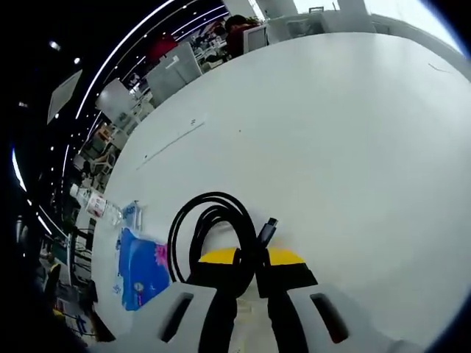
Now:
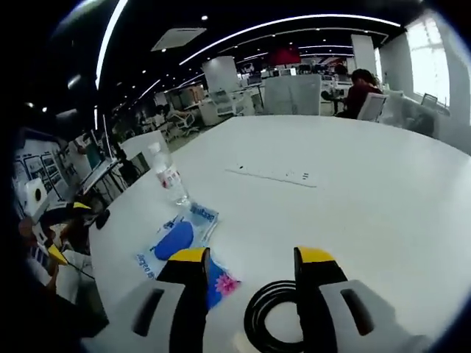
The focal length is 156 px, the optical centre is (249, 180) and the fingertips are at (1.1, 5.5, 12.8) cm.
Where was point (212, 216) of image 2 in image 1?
[133, 207]
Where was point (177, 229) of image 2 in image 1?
[122, 240]
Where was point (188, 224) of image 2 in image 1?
[126, 230]
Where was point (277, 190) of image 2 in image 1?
[175, 149]
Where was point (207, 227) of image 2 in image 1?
[134, 219]
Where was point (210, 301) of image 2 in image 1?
[159, 274]
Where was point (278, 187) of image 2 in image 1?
[176, 145]
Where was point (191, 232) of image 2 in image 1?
[130, 233]
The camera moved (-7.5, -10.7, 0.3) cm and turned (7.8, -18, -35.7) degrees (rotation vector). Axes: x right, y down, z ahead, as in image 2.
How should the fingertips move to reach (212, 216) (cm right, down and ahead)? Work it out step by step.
In image 1: (133, 207)
Lens distortion: too large to triangulate
Depth by eye ≈ 31.6 cm
Right of the camera ≈ -7.8 cm
Down from the camera ≈ 7.7 cm
From the fingertips = (right, down, depth) - fingertips = (-7.8, 7.7, 31.6) - (1.1, 5.5, 12.8) = (-8.9, 2.2, 18.8) cm
Between the fingers? no
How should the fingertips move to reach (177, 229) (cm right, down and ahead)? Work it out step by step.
In image 1: (122, 240)
Lens distortion: too large to triangulate
Depth by eye ≈ 31.6 cm
Right of the camera ≈ -16.4 cm
Down from the camera ≈ 11.2 cm
From the fingertips = (right, down, depth) - fingertips = (-16.4, 11.2, 31.6) - (1.1, 5.5, 12.8) = (-17.5, 5.7, 18.8) cm
Between the fingers? no
